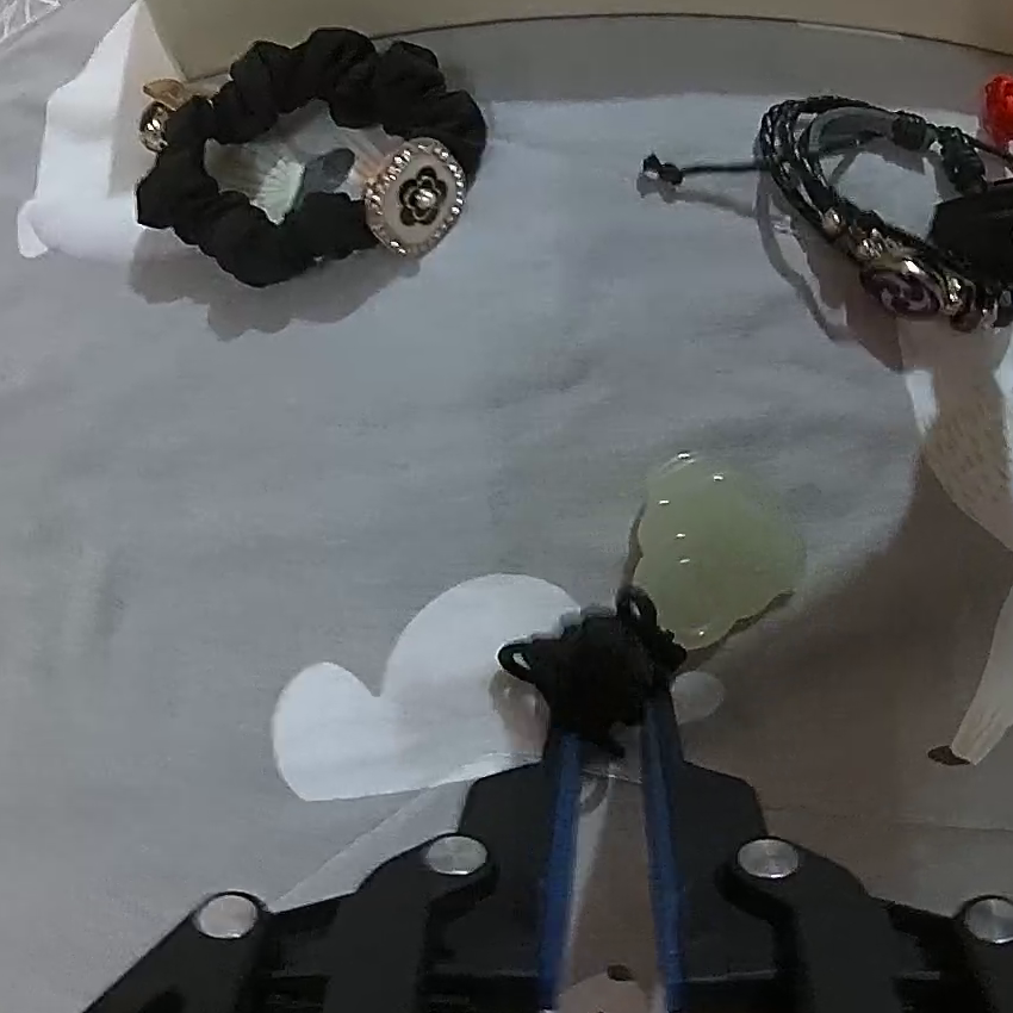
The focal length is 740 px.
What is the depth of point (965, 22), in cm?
16.2
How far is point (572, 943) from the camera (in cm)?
12.0
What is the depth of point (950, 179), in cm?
16.1
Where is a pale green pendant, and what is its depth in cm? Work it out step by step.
Pixel: (715, 539)
Opposite edges: (652, 474), (762, 616)
Span in pixels = √((762 - 652)² + (616 - 474)²) = 180 px
True span ≈ 3.3 cm
Distance = focal length × true span / span in pixels = 740 × 3.3 / 180 = 13.6 cm
